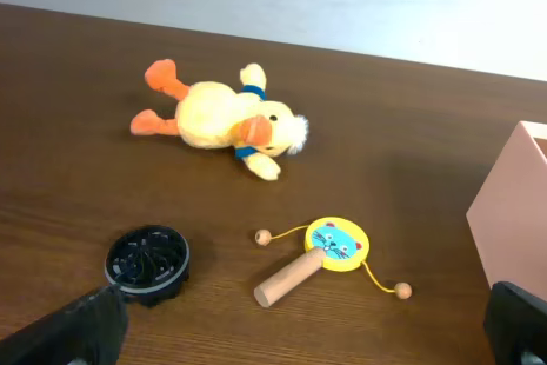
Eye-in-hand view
Question: If the picture were rotated 90 degrees to the left, would the black round cap @ 148,261 sit above or below the wooden handle @ 289,278?
Answer: Below.

Question: For an observer opposite the camera and looking at it, does the black round cap @ 148,261 appear to the left of the wooden handle @ 289,278?
Answer: No.

Question: If y increases upward from the bottom of the image, is the y of the black round cap @ 148,261 minus the y of the yellow plush duck @ 219,118 positive or negative?
Answer: Negative.

